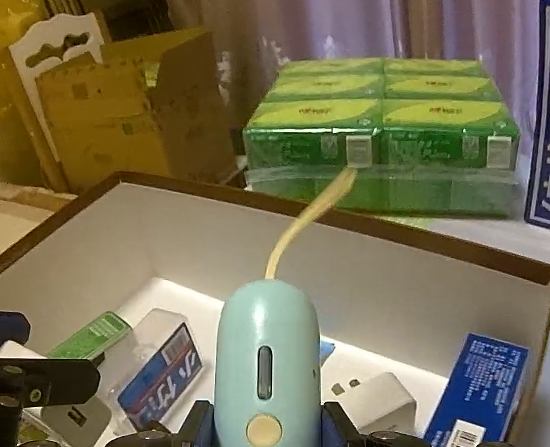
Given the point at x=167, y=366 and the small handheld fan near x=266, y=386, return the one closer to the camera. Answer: the small handheld fan near x=266, y=386
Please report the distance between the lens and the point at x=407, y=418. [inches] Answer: roughly 10.7 inches
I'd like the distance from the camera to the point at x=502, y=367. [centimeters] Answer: roughly 25.3 centimeters
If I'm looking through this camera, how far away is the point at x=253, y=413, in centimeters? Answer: roughly 12.2 centimeters
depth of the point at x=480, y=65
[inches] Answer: roughly 23.4 inches
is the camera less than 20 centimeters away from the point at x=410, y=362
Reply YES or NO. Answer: NO
